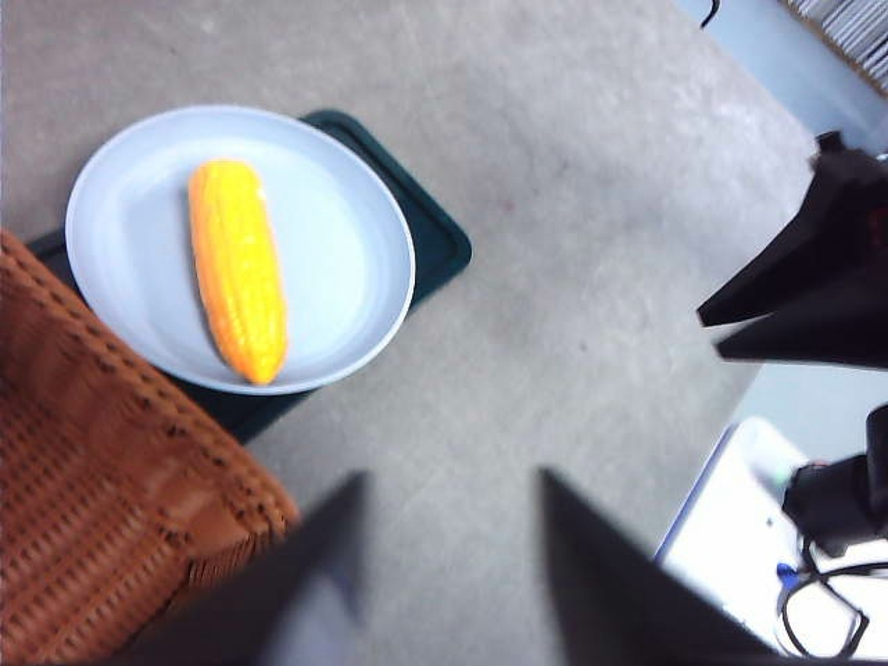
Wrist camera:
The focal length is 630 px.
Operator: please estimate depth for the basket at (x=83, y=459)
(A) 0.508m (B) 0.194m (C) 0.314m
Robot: (C)
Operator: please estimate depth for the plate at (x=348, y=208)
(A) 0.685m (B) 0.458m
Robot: (B)
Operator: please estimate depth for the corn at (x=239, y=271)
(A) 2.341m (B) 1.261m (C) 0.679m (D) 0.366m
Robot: (D)
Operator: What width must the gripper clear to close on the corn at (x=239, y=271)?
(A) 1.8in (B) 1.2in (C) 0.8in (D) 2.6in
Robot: (A)
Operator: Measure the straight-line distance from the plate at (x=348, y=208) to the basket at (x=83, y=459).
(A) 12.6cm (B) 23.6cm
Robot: (B)
